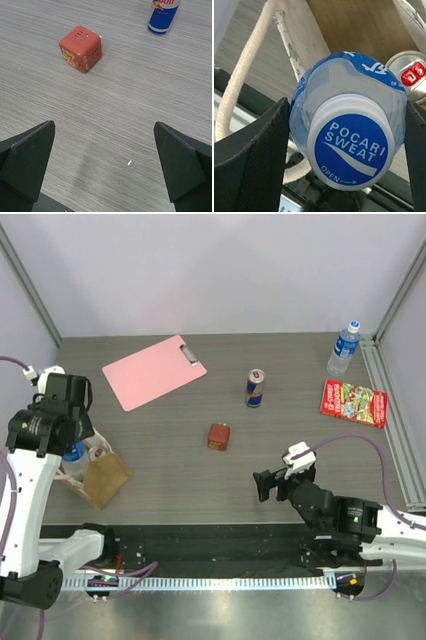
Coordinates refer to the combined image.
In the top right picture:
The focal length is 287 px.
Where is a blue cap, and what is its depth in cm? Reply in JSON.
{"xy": [349, 145], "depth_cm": 11.2}
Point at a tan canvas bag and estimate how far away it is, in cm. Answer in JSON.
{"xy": [341, 14], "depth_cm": 40.2}
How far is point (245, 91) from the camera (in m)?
0.455
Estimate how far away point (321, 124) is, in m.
0.112
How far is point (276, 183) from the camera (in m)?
0.111
